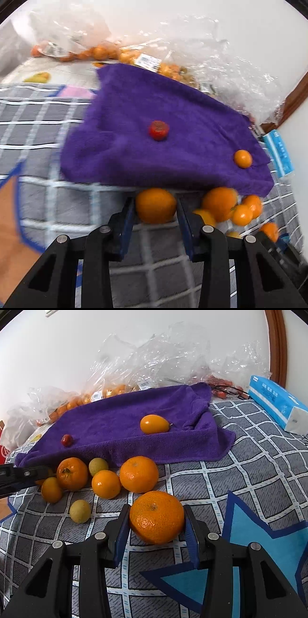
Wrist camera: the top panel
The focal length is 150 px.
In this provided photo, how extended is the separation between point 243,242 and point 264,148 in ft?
1.400

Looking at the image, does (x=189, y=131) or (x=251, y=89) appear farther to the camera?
(x=251, y=89)

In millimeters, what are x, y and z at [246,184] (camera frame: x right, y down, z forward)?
(133, 42, 176)

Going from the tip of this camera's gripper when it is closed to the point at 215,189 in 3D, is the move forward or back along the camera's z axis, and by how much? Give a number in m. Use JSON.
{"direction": "forward", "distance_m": 0.019}

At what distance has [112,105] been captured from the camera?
0.159m

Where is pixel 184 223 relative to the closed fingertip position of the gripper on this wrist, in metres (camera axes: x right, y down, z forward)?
(0.018, -0.001, -0.045)

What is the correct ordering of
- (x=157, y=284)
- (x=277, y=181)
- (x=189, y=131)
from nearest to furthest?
(x=157, y=284) → (x=189, y=131) → (x=277, y=181)

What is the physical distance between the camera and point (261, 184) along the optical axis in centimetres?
19.3

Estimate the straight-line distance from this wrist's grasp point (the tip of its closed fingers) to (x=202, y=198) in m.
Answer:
0.070

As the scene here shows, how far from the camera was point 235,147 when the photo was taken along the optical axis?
0.855ft

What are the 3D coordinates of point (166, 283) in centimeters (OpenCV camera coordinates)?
(1.1, 11.5, 9.2)

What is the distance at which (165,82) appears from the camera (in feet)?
0.844

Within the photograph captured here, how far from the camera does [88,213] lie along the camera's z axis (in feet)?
0.359

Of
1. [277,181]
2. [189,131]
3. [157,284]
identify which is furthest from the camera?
[277,181]

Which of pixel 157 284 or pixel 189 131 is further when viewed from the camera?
pixel 189 131

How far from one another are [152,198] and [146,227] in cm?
4.2

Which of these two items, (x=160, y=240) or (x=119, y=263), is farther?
(x=160, y=240)

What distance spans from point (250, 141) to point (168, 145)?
23.0cm

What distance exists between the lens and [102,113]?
13.9 centimetres

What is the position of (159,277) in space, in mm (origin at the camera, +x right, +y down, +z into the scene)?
(5, 107, 94)

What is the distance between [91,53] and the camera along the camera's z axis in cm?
25.9

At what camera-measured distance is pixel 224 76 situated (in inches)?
12.37

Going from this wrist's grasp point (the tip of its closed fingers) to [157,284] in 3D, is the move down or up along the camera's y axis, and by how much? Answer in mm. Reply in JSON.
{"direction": "down", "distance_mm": 68}

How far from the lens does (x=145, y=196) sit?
0.102 meters

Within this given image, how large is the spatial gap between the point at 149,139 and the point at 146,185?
0.067 metres

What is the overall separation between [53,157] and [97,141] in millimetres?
61

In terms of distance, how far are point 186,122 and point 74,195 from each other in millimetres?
203
